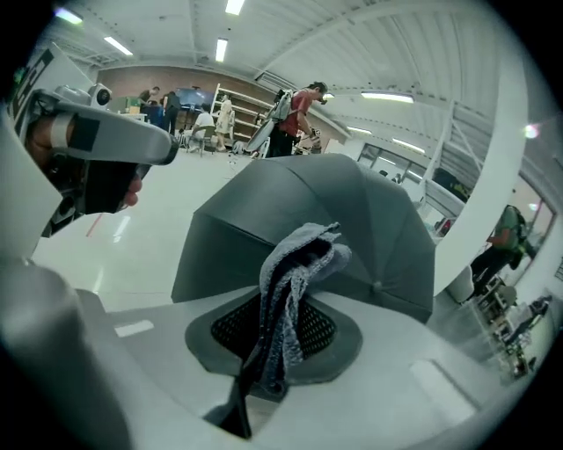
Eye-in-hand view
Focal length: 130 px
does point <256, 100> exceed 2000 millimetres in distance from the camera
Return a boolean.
True
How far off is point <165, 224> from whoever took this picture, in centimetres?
It's 80.2 centimetres away.
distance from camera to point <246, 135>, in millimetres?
I'd say 4070 millimetres.
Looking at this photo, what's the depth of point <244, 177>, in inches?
14.5 inches, roughly.
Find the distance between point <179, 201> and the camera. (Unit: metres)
Maybe 1.062 metres.
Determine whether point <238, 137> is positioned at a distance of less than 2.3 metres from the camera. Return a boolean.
False
